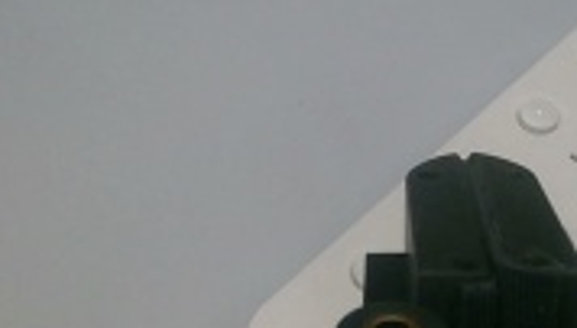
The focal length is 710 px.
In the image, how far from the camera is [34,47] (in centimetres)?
33.2

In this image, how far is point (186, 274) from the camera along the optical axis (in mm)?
254

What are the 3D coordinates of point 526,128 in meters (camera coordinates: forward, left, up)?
(0.240, -0.084, 0.013)

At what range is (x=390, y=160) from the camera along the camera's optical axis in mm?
277

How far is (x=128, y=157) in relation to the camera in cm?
28.9

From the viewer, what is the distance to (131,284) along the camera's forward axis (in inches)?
9.96

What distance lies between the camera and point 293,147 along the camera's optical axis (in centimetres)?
28.5

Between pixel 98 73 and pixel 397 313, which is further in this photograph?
pixel 98 73

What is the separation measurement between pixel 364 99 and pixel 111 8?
0.131m

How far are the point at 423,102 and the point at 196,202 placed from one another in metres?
0.102

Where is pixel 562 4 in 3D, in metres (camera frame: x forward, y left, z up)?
(0.326, -0.132, 0.077)

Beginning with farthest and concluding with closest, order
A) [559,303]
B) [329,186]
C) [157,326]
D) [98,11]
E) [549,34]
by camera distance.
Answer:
[98,11] > [549,34] > [329,186] > [157,326] > [559,303]

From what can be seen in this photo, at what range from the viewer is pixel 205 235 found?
10.35 inches

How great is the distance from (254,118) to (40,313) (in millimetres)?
108

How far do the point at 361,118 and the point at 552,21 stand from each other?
109 mm

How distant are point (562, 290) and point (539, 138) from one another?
17.7cm

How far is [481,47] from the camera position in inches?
12.29

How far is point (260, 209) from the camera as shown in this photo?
268 mm

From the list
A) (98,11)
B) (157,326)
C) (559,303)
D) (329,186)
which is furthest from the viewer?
(98,11)

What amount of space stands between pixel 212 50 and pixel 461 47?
112 millimetres

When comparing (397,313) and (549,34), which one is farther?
(549,34)

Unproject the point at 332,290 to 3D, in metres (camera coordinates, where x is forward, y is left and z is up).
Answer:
(0.209, -0.014, -0.037)

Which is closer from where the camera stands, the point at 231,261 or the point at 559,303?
the point at 559,303
